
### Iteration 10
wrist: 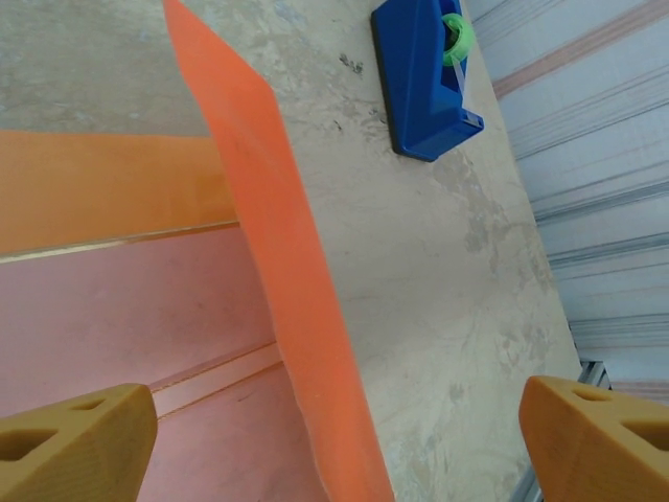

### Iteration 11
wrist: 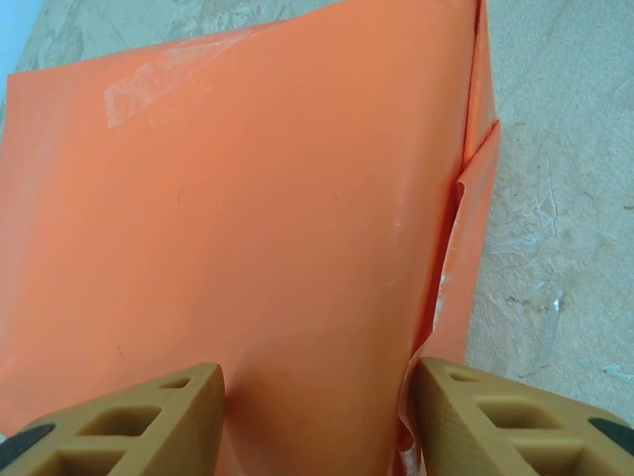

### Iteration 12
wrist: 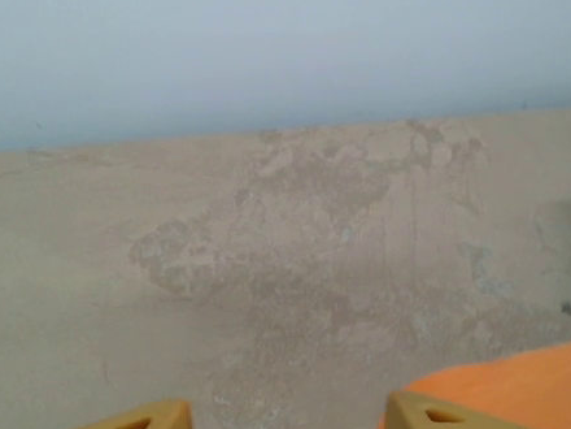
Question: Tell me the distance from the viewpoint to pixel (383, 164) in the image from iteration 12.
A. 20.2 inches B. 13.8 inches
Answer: A

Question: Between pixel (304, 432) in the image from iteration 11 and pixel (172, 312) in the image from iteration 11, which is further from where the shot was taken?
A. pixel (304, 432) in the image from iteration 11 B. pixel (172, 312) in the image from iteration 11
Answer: B

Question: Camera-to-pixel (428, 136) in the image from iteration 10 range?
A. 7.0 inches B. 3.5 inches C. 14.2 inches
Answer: C

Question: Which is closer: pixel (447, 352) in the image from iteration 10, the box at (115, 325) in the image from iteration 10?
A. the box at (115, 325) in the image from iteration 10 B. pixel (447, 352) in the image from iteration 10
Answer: A

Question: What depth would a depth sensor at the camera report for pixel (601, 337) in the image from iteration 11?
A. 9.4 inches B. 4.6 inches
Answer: B

